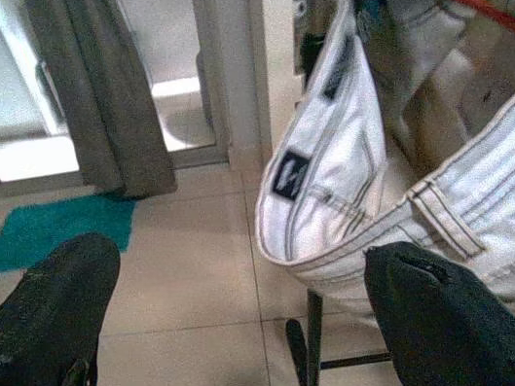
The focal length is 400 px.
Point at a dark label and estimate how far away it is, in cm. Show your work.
Pixel: (294, 165)
Edge pixels: (283, 196), (298, 155)
Size in the image = sqrt((298 - 283)**2 + (196 - 155)**2) = 44 px
Actual size ~ 3.2 cm
Distance from the camera = focal length * actual size / size in the image = 400 * 3.2 / 44 = 29.1 cm
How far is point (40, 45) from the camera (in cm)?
98.4
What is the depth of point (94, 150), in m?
1.143
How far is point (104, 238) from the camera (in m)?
0.096
